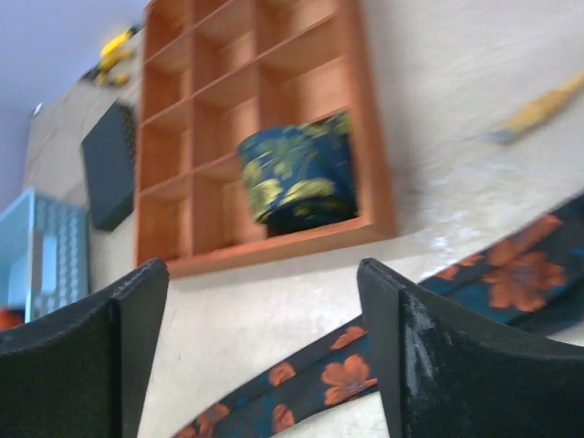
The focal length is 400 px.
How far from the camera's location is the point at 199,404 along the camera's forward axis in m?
0.37

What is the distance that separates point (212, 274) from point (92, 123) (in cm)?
38.7

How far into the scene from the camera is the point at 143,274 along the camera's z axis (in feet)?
0.39

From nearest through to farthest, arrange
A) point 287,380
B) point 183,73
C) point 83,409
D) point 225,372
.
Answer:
point 83,409, point 287,380, point 225,372, point 183,73

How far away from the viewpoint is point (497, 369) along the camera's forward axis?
0.06 metres

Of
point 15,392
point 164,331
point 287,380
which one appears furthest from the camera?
point 164,331

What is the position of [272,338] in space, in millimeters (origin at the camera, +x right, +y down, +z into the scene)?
(-18, 104, 340)

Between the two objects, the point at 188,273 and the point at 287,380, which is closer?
the point at 287,380

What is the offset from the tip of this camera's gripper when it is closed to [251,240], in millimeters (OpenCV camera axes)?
(-27, 2, 221)

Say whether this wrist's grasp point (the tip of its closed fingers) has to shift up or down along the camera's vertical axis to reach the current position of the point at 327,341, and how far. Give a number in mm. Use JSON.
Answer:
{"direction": "down", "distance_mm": 77}

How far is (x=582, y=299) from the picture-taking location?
22.0 cm

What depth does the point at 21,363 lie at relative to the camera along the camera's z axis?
0.06 meters

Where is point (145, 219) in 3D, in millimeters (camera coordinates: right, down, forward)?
(-157, 1, 414)

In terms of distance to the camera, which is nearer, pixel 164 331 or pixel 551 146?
pixel 551 146

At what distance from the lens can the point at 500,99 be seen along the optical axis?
0.904 feet

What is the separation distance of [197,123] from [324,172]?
193 mm

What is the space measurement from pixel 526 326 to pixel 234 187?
0.27m

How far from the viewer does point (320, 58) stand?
35.6 cm

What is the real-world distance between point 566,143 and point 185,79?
396mm

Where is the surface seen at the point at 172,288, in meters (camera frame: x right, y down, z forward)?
(-0.132, 0.077, 0.426)

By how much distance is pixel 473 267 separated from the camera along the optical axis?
0.856 feet

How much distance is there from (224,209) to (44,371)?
1.101ft

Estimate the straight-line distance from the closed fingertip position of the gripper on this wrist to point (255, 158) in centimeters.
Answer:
13.8

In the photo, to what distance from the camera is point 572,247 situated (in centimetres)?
22.7

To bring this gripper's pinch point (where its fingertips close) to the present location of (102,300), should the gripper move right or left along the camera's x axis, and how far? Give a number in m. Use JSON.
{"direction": "left", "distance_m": 0.036}

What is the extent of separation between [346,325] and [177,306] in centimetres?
20.0

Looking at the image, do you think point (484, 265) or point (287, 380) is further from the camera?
point (287, 380)
